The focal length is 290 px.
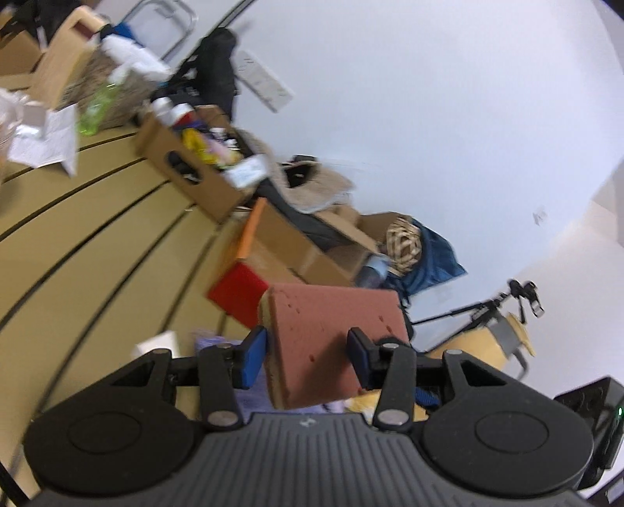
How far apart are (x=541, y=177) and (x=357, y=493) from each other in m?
1.62

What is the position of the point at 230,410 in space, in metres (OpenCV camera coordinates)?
(-0.020, 0.036, 0.063)

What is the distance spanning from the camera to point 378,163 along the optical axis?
1036mm

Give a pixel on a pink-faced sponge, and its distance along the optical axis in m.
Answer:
(335, 343), 0.153 m

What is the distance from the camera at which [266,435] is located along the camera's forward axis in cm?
5.4

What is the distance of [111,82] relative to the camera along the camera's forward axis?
27.1 centimetres

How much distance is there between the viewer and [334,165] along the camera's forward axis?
1.03 metres

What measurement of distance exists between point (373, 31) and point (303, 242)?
2.797 feet

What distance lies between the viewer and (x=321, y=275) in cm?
59.1

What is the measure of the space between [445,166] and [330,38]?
0.67 m

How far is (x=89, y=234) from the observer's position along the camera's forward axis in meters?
0.24

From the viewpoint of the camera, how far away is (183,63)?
1.978 feet

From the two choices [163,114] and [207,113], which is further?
[207,113]

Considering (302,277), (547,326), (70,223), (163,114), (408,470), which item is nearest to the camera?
(408,470)

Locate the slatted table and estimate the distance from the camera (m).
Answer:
(97, 242), 0.241 m

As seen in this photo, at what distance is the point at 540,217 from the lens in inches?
46.40

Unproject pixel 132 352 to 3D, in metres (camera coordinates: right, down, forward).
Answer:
(-0.152, 0.077, 0.207)

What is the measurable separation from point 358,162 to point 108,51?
911 millimetres

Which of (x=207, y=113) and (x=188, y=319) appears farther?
(x=207, y=113)
